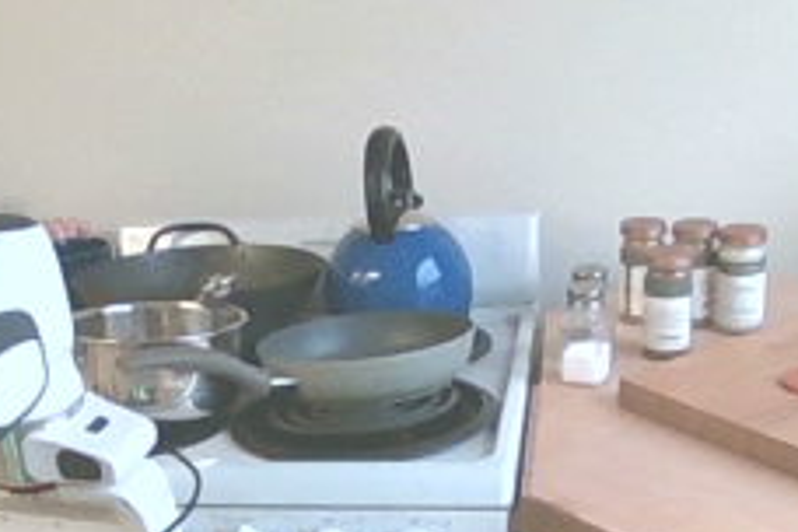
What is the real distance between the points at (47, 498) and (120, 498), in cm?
6.9
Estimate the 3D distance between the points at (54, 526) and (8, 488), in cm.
4.4
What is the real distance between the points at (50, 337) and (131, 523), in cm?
14.0
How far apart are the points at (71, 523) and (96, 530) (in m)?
0.02
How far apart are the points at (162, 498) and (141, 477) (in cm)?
2.4
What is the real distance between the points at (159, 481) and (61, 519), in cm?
7.8
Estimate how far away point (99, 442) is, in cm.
92.3
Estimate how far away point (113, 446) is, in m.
0.92
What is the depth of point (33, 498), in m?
0.97
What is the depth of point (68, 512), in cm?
96.4
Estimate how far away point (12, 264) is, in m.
0.86
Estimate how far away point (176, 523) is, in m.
0.97
